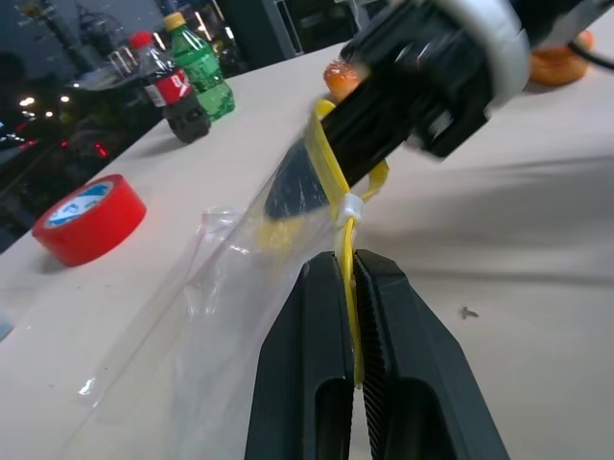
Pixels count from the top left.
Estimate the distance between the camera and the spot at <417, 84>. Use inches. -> 5.4
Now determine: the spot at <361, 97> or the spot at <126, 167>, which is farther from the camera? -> spot at <126, 167>
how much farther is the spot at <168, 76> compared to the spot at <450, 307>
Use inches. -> 12.3
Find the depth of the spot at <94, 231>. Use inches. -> 15.2
